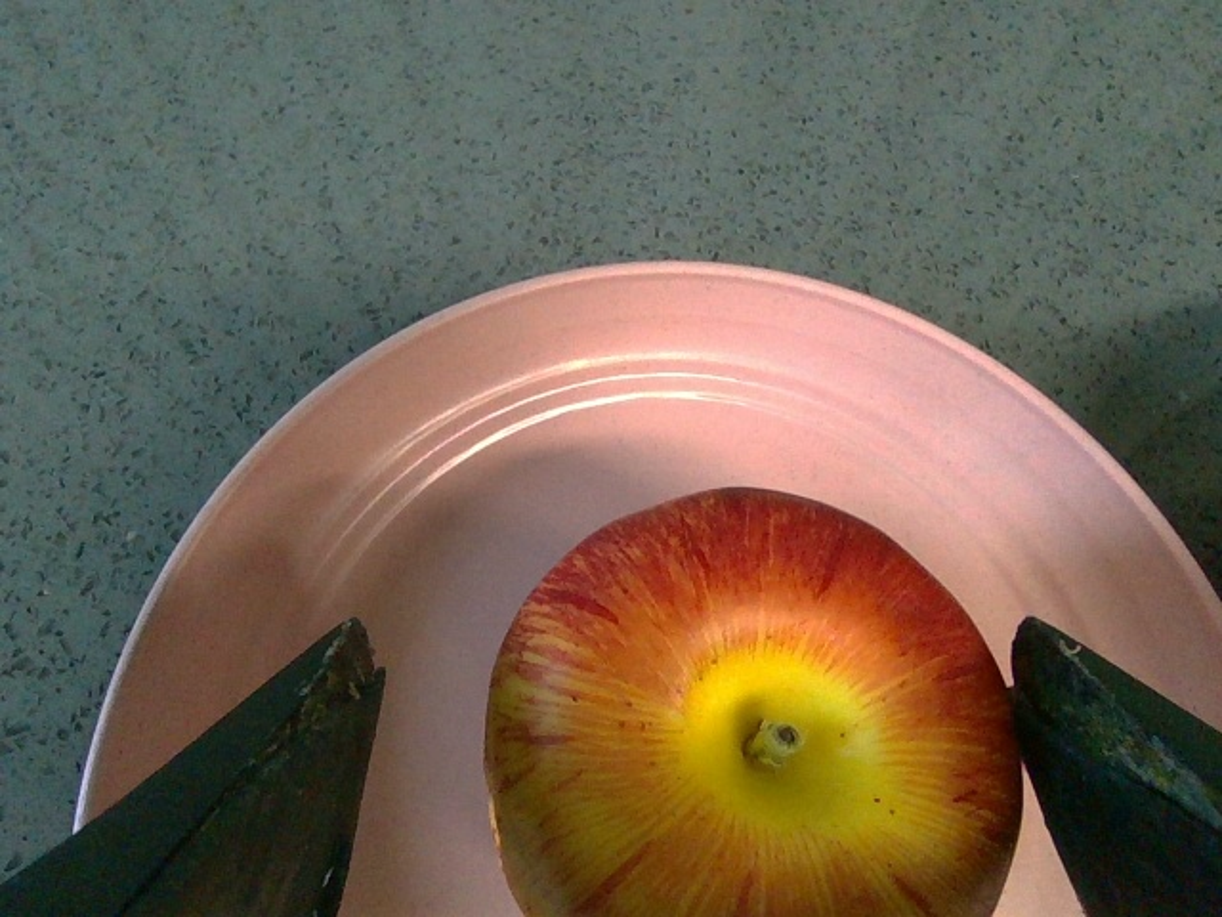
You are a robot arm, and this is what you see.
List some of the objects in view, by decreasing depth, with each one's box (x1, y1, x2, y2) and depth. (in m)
- pink plate: [76, 264, 1222, 917]; 0.162 m
- red yellow apple: [485, 489, 1022, 917]; 0.090 m

